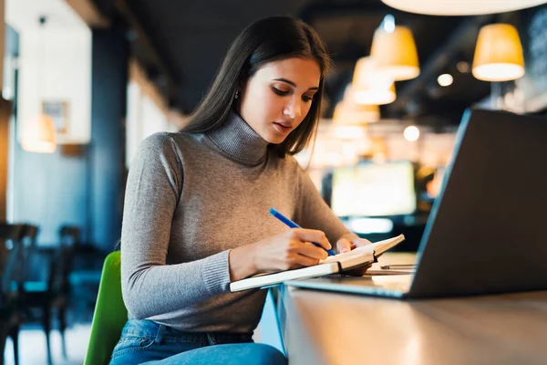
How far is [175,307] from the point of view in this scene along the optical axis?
3.75 ft

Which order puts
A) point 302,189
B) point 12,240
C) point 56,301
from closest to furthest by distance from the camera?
point 302,189, point 12,240, point 56,301

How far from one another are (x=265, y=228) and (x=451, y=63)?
9.19 m

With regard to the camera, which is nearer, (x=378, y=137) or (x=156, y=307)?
(x=156, y=307)

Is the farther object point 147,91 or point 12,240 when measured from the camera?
point 147,91

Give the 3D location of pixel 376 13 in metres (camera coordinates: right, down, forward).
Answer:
(1.35, -2.21, 8.13)

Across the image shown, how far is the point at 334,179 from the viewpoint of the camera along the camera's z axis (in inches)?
171

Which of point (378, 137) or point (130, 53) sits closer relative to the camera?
point (130, 53)

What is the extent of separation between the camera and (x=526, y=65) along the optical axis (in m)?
5.70

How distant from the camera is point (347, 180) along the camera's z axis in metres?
4.26

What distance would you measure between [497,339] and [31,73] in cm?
713

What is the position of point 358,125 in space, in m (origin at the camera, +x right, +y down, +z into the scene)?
(1.02, -0.68, 7.44)

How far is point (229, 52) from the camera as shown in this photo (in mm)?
1480

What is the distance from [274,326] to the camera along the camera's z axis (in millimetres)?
1360

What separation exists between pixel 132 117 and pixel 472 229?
869cm

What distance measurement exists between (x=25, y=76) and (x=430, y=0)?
6.26 meters

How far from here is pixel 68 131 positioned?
7.16 meters

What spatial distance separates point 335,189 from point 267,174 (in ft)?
9.30

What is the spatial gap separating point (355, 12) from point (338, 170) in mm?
4404

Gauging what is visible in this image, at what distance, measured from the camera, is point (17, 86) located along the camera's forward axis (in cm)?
689

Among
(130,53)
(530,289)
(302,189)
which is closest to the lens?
(530,289)

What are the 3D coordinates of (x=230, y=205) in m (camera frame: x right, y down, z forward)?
(-0.10, 0.05, 1.39)

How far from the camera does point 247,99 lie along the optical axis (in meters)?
1.47
